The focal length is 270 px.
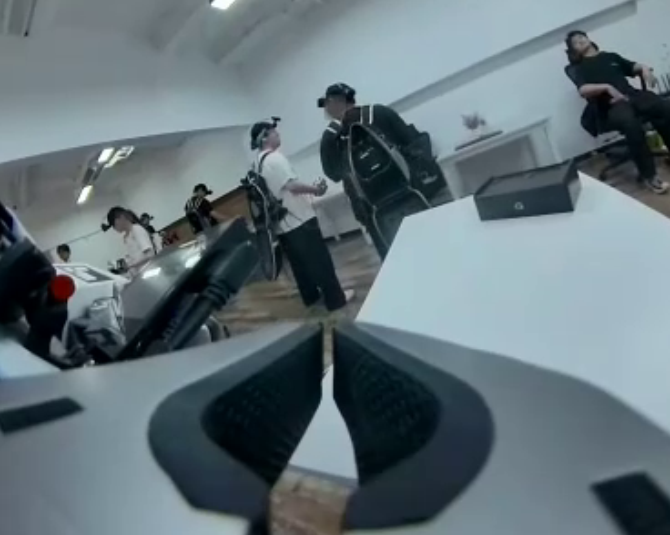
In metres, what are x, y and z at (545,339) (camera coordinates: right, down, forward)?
(0.267, 0.108, 0.319)

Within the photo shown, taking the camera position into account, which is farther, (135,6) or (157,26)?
(157,26)

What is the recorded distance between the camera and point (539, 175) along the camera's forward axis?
567 millimetres

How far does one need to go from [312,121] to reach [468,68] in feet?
6.664

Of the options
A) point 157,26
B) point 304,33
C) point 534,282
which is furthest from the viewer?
point 304,33

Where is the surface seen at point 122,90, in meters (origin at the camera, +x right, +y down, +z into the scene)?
(-2.123, -1.595, 1.872)

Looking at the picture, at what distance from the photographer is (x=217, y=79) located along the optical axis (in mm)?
2858

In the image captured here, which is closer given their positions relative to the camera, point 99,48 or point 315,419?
point 315,419

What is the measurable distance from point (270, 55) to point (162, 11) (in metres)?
1.535

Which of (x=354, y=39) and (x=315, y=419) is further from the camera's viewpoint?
(x=354, y=39)

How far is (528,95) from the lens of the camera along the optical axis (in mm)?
2219

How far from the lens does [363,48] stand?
250.1 centimetres

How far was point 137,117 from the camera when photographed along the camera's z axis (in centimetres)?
203.4

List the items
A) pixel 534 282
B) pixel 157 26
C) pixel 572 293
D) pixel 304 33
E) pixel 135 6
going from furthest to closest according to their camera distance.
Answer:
pixel 304 33
pixel 157 26
pixel 135 6
pixel 534 282
pixel 572 293

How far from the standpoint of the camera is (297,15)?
2449mm

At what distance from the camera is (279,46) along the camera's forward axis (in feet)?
9.158

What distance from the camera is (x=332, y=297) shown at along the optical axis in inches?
87.15

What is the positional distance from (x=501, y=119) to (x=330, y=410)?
330.0 cm

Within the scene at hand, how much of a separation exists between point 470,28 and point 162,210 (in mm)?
5881

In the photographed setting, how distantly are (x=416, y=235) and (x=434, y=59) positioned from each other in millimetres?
2743

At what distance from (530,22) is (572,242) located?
3.169m

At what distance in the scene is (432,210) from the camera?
959 millimetres

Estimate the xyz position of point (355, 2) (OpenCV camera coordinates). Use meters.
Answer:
(0.283, -3.018, 2.212)
